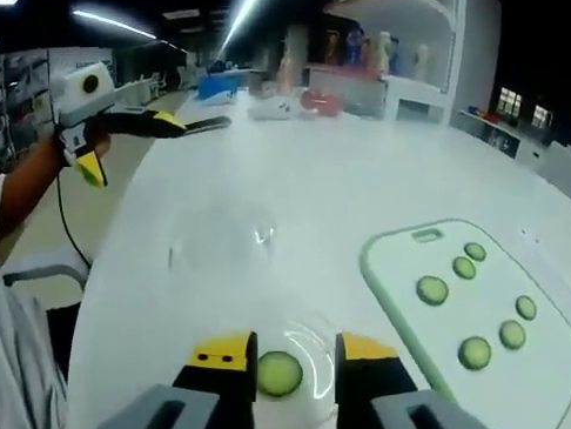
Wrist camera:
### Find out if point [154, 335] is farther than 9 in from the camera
nope

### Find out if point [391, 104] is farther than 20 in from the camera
yep

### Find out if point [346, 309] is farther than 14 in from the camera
nope

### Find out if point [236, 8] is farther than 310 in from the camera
nope

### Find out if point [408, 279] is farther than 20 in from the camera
nope

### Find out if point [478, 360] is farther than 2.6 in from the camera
yep

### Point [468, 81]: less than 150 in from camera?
yep

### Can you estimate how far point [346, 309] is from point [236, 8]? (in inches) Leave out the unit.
263.4

